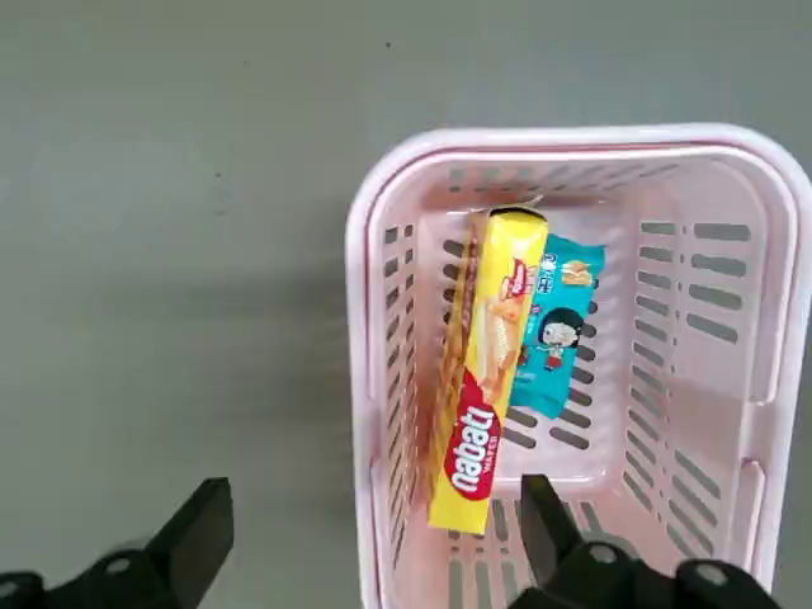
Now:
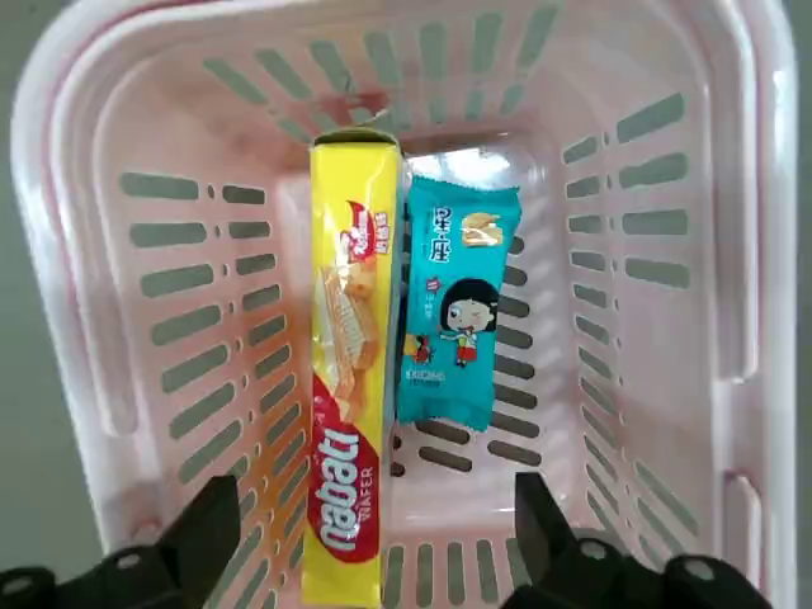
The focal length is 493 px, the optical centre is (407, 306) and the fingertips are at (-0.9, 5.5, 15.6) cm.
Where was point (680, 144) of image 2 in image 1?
[743, 256]
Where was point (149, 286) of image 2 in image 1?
[387, 303]
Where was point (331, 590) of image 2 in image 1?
[451, 518]
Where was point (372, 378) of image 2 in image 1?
[507, 376]
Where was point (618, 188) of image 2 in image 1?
[689, 265]
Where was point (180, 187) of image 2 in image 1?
[395, 233]
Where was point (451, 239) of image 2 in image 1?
[553, 277]
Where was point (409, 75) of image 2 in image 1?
[565, 178]
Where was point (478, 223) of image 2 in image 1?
[575, 269]
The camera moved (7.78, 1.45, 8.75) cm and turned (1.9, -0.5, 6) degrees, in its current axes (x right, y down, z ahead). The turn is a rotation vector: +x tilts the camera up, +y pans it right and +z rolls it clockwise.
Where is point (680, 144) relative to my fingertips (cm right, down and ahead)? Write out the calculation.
Match in image 1: (743, 256)
Lens distortion: small
Without the rotation = (743, 256) rotated by (-1.9, 0.5, -6) degrees = (742, 237)
Shift in y = 237 - 144 = 93 px
Pixels from centre = 237 - 306 = -69 px
Depth = (focal length · move down - pixels from centre · move ahead) / shift = (493 · 1.45 - (-69) · 8.75) / 93 = (714.85 - (-603.75)) / 93 = 1318.6 / 93 = 14.2 cm
Right of the camera = (x - centre x) · depth / focal length = (680 - 407) · 14.2 / 493 = 7.9 cm
Down from the camera = (y - centre y) · depth / focal length = (144 - 306) · 14.2 / 493 = -4.7 cm
Offset = (right, down, depth) - fingertips = (7.9, -4.7, 14.2) - (-0.9, 5.5, 15.6) = (8.8, -10.2, -1.4) cm
Would closing now pinch that exact spot? no
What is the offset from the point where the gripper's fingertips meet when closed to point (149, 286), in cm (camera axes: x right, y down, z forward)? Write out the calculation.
Match in image 1: (387, 303)
Lens distortion: small
Without the rotation = (387, 303) rotated by (-1.9, 0.5, -6) degrees = (392, 321)
Shift in x = 392 - 149 = 243 px
Pixels from centre = 392 - 407 = -15 px
Depth = (focal length · move right - pixels from centre · move ahead) / shift = (493 · 7.78 - (-15) · 8.75) / 243 = (3835.54 - (-131.25)) / 243 = 3966.79 / 243 = 16.3 cm
Right of the camera = (x - centre x) · depth / focal length = (149 - 407) · 16.3 / 493 = -8.5 cm
Down from the camera = (y - centre y) · depth / focal length = (286 - 306) · 16.3 / 493 = -0.7 cm
Offset = (right, down, depth) - fingertips = (-8.5, -0.7, 16.3) - (-0.9, 5.5, 15.6) = (-7.6, -6.2, 0.7) cm
Would closing now pinch that exact spot? no
